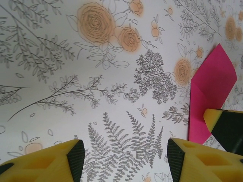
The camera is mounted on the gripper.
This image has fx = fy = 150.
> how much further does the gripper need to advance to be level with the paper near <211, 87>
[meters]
Approx. 0.178 m.
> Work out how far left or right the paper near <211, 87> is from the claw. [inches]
It's 6.3 in to the right.
